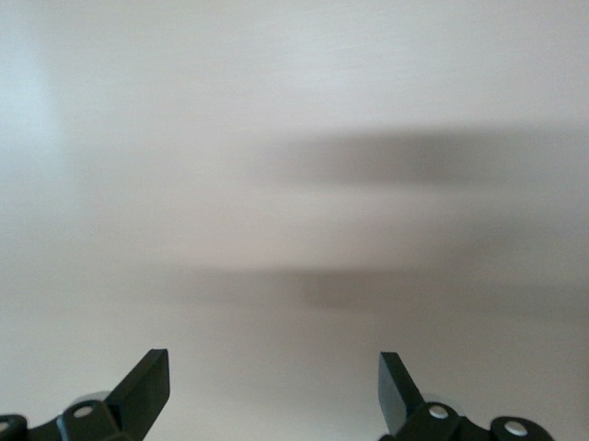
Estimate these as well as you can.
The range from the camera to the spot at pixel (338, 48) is 0.201 m.
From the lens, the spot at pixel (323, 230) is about 0.237 m away.
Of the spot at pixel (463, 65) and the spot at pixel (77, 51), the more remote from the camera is the spot at pixel (77, 51).
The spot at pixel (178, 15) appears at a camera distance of 0.214 m.
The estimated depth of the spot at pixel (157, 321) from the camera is 0.295 m.
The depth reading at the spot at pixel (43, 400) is 0.362 m.
